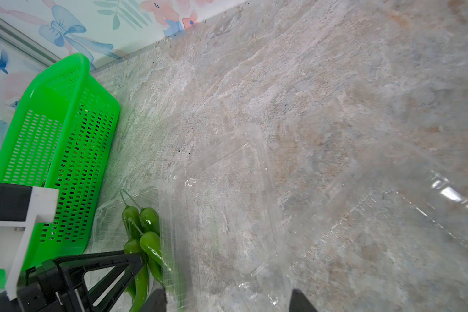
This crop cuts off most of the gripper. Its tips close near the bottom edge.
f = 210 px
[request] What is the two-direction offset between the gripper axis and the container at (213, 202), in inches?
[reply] The in-plane displacement from the gripper axis to the container at (213, 202) amounts to 1.0 in to the left and 2.5 in down.
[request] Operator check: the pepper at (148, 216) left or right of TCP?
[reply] To bring the tool in line with the pepper at (148, 216), nudge it left.
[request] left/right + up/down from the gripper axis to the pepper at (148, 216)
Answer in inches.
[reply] To center the pepper at (148, 216) on the tool axis, the gripper moves 4.3 in to the left and 3.0 in down.
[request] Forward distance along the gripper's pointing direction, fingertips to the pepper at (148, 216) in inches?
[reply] The gripper's remaining advance to be level with the pepper at (148, 216) is 6.5 in.
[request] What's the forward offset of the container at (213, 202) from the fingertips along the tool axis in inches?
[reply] The axial distance from the jaws to the container at (213, 202) is 7.0 in.
